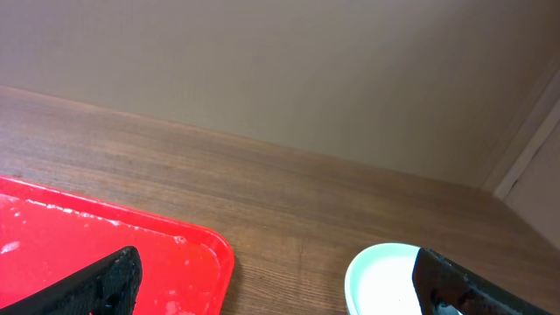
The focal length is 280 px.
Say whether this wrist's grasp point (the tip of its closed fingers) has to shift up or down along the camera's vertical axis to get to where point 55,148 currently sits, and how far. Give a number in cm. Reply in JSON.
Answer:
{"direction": "up", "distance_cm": 4.8}

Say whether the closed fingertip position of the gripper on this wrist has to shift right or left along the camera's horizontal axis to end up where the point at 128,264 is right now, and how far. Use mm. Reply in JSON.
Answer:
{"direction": "left", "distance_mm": 45}

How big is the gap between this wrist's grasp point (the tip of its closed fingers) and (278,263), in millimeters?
258

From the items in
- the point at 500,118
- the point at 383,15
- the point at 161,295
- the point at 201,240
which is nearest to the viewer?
the point at 161,295

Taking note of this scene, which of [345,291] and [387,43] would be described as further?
[387,43]

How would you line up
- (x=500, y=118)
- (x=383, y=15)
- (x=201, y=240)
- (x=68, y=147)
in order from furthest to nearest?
1. (x=500, y=118)
2. (x=383, y=15)
3. (x=68, y=147)
4. (x=201, y=240)

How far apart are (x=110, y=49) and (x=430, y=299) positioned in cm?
66.3

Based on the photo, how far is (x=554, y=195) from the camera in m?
0.55

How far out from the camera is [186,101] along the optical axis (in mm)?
605

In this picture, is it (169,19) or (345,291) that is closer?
(345,291)

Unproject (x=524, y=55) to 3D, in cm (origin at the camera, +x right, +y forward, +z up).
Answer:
(47.6, 54.2, 19.4)

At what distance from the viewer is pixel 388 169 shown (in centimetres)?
65.5

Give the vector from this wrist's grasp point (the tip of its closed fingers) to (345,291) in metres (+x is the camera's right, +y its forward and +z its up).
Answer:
(0.071, 0.202, -0.107)

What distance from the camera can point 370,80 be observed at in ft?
1.88

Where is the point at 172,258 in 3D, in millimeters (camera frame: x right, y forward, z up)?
(-113, 305, -110)

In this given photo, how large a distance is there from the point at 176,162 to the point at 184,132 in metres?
0.12

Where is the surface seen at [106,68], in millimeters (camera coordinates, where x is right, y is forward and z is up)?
(-352, 580, 181)

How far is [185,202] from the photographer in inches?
15.55

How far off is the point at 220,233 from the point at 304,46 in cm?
38.4

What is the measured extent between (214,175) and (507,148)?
63.4cm

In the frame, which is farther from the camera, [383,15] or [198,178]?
[383,15]

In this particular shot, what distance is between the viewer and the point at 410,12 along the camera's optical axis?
1.699ft

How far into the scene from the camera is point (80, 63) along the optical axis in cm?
57.7

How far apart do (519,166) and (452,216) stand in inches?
9.71

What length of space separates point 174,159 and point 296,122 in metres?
0.27

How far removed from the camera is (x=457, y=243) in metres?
0.45

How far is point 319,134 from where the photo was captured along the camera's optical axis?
626 mm
